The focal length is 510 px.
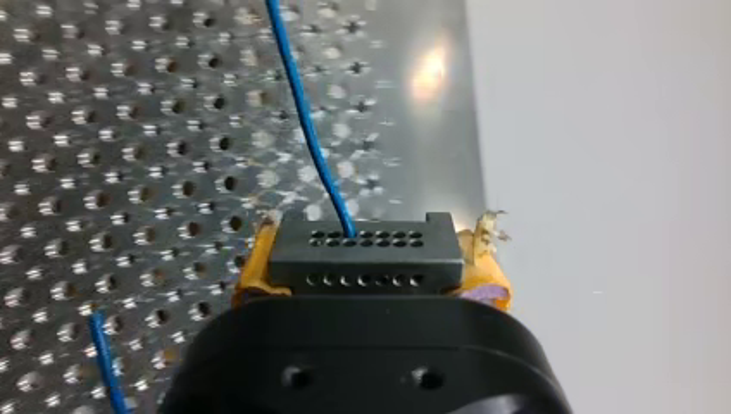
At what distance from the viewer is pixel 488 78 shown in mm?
277

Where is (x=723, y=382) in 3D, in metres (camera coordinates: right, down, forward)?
(0.210, 0.099, 0.301)

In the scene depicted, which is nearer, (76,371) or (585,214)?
(76,371)

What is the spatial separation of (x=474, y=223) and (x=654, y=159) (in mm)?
111

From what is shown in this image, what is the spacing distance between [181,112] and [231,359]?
0.20 metres

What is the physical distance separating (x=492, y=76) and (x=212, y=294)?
18.4 centimetres

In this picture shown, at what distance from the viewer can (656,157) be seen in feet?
0.96

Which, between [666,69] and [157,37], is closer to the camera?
[157,37]

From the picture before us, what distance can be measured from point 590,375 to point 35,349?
0.28m

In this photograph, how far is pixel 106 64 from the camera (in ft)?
0.81

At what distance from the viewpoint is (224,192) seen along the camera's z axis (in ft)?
0.84

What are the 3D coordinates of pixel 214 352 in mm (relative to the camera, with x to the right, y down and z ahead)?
(-22, 21, 78)

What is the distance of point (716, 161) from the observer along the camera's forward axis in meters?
0.30

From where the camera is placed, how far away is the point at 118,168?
0.25 m

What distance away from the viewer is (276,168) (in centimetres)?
25.9

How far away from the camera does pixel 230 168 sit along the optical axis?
10.07 inches

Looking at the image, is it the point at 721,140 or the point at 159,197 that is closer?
the point at 159,197
